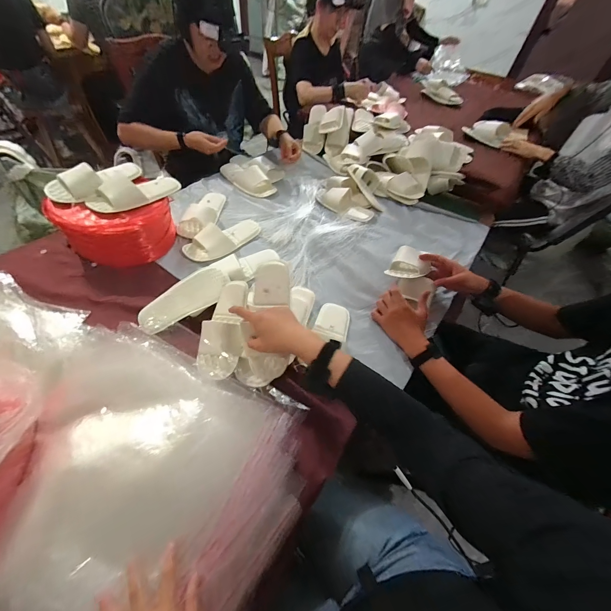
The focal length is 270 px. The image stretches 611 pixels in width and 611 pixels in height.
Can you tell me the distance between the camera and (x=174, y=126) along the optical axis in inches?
40.15

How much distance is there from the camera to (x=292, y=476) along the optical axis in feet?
1.467

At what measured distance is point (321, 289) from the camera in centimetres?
75.1

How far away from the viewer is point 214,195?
36.80 inches

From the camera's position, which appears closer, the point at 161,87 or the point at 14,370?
the point at 14,370

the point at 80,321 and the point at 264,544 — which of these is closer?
the point at 264,544

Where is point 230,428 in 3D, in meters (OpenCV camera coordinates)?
(-0.124, 0.203, 0.452)

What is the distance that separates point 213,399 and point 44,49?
2.211 meters

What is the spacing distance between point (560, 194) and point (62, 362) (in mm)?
1573

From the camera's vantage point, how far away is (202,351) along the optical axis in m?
0.583

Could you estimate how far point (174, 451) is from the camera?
427 mm

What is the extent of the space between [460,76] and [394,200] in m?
1.162

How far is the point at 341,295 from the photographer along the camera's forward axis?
2.450 ft

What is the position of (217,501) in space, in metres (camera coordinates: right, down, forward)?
(-0.130, 0.290, 0.404)

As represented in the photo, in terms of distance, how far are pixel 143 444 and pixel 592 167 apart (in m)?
1.485

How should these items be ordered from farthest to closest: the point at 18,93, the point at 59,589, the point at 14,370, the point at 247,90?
the point at 18,93 > the point at 247,90 > the point at 14,370 > the point at 59,589

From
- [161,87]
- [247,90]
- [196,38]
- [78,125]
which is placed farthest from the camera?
[78,125]

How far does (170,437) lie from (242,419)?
0.113 metres

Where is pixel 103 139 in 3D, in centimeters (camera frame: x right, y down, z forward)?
(-137.9, -113.5, 186.2)

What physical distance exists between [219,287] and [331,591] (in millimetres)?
631

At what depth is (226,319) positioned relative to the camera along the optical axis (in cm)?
62.7

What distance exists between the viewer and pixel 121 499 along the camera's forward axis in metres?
0.384
